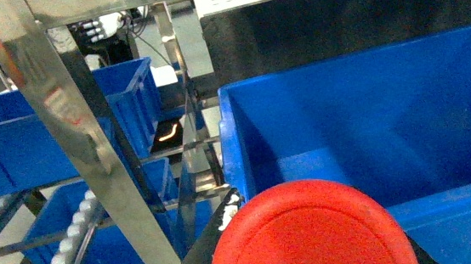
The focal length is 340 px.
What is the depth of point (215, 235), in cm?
6.8
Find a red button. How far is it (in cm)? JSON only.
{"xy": [315, 261], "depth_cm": 6.4}
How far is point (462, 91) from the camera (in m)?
0.626
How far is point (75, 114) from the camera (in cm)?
26.0
